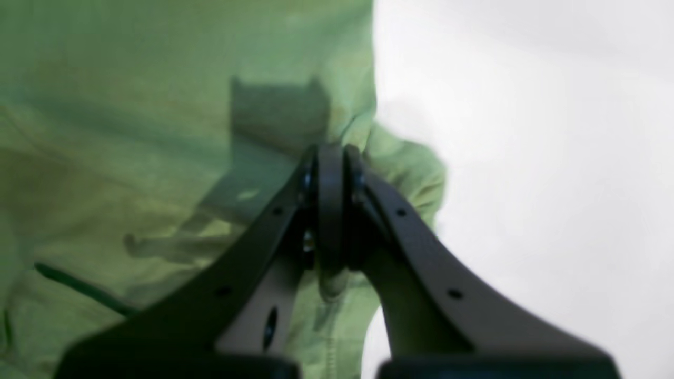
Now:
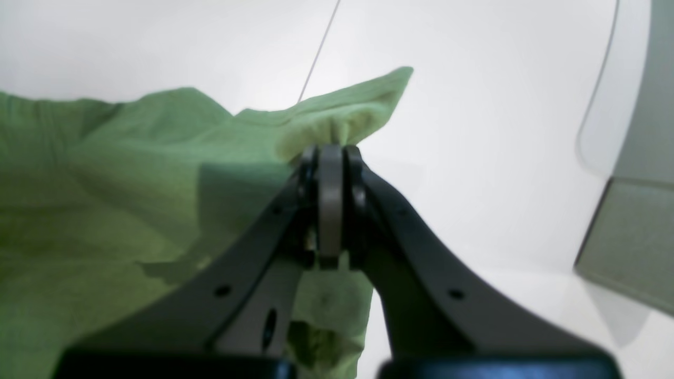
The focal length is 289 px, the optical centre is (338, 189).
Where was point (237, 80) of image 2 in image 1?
out of view
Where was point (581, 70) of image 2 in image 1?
out of view
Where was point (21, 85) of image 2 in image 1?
out of view
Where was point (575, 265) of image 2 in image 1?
out of view
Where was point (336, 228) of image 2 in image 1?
on the gripper
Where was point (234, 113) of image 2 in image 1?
out of view
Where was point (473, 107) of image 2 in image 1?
out of view
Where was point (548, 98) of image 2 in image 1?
out of view
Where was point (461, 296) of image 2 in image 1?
on the gripper
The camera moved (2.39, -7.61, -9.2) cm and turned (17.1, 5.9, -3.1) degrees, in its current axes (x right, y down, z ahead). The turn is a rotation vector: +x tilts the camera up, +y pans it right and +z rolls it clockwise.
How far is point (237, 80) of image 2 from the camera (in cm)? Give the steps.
Match in image 1: out of view, so can't triangulate
Depth by eye ≈ 21.0 cm
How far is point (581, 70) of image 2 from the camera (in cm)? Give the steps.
Match in image 1: out of view, so can't triangulate
Depth by eye ≈ 28.8 cm
